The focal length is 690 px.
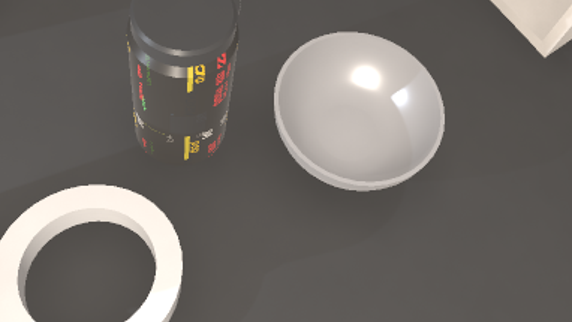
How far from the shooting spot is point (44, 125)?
48.7cm

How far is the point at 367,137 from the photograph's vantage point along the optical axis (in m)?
0.51

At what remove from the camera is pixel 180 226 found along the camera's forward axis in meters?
0.47

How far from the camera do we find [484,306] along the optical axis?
1.559ft

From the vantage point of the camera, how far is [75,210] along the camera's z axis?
0.44 metres

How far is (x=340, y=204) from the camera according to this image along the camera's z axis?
492mm

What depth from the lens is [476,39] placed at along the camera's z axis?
571mm

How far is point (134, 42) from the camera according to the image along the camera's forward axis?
0.38 meters
